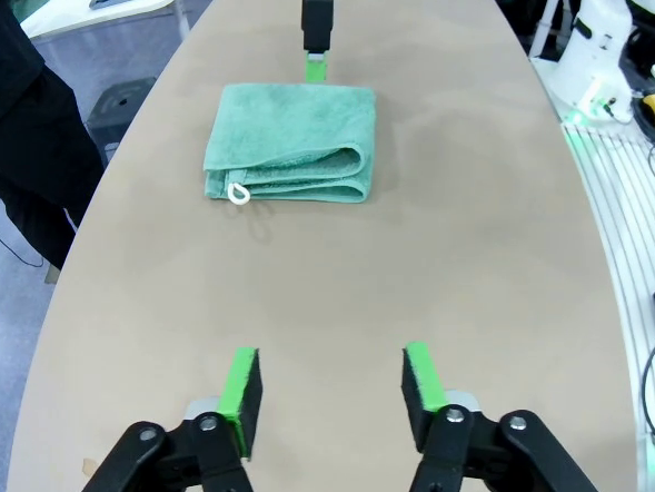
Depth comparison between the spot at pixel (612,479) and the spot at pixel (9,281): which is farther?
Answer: The spot at pixel (9,281)
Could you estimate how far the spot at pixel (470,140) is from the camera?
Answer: 46.5 cm
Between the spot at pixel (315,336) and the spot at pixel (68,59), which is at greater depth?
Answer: The spot at pixel (68,59)
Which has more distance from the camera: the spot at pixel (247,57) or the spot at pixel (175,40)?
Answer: The spot at pixel (175,40)
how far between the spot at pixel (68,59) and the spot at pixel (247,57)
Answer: 269.2 cm
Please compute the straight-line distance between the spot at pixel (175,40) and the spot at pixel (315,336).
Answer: 262.9 cm
